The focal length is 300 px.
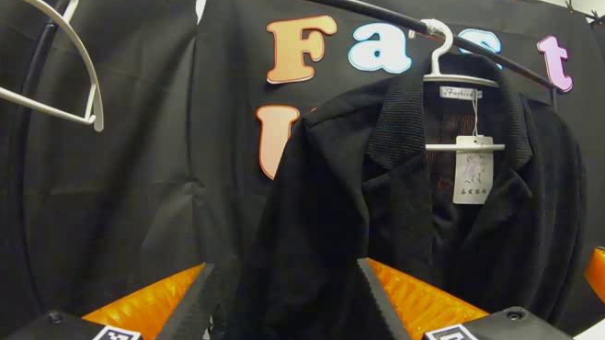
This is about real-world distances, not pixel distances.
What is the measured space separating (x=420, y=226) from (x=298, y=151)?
0.187 metres

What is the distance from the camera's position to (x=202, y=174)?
1097 millimetres

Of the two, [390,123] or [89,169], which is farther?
[89,169]

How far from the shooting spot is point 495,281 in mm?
259

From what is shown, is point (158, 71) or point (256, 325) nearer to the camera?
point (256, 325)

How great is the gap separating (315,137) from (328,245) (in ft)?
0.506

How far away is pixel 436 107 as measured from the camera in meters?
0.330

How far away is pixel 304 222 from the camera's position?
1.215 ft

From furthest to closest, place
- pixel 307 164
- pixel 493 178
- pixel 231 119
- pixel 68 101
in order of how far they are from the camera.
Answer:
pixel 231 119 → pixel 68 101 → pixel 307 164 → pixel 493 178

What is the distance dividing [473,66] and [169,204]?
1.028 meters

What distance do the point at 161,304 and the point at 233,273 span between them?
1.103 meters

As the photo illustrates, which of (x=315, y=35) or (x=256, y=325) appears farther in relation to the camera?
(x=315, y=35)

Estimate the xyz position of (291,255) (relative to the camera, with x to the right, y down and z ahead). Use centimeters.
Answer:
(-1.4, 12.9, 37.2)

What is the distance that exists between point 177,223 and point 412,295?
3.423 feet

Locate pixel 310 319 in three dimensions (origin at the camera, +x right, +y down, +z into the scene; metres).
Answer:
(0.015, 0.256, 0.389)

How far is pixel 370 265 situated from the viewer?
0.484 feet

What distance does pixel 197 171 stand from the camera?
1.095 metres

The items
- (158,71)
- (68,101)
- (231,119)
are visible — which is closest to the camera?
(68,101)

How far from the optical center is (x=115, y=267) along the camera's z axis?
730mm

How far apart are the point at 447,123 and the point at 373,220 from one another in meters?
0.159

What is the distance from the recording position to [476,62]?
0.981 feet

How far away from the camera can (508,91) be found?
26.5 centimetres

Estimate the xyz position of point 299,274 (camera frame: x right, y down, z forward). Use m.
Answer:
(-0.003, 0.159, 0.370)
